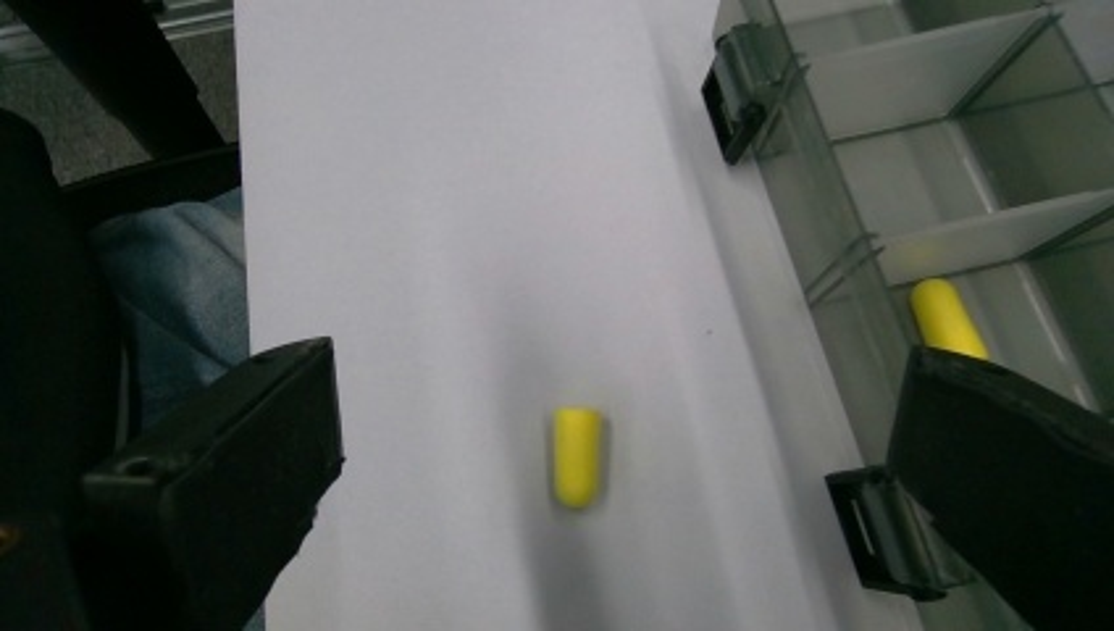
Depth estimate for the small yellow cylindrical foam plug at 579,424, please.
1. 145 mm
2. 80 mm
1. 145 mm
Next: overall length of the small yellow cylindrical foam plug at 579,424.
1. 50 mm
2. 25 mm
2. 25 mm
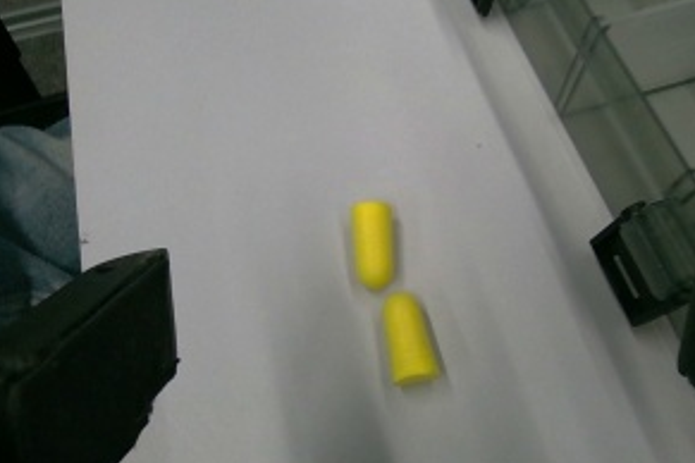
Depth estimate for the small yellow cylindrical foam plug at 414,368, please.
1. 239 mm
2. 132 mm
2. 132 mm
